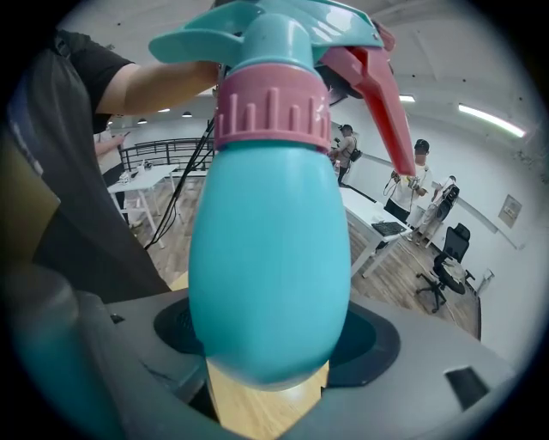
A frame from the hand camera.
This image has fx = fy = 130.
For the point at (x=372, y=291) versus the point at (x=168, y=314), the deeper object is the point at (x=372, y=291).
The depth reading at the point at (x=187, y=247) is 1.48m.
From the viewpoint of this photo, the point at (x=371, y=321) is 0.07m away.
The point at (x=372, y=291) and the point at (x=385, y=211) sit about 0.96m from each other.
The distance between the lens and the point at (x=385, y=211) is 1.18m.
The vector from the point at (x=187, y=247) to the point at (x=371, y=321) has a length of 1.86m.
